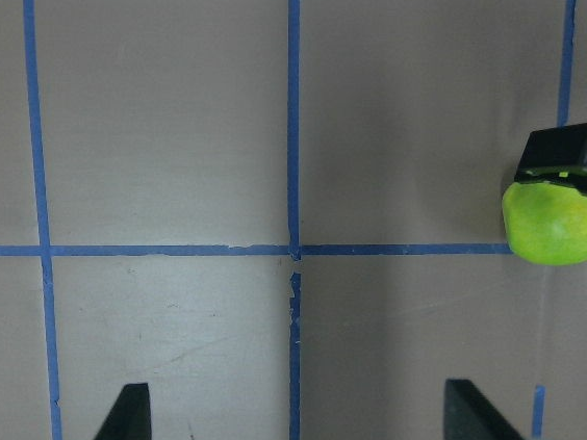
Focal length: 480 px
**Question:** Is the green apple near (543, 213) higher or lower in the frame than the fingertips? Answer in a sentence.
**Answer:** The green apple near (543, 213) is higher in the frame.

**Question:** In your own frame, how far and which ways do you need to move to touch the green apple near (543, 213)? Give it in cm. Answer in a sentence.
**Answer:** The gripper-frame move from the fingertips to the green apple near (543, 213) is 21.7 centimeters to the right, 3.5 centimeters up and 23.6 centimeters forward.

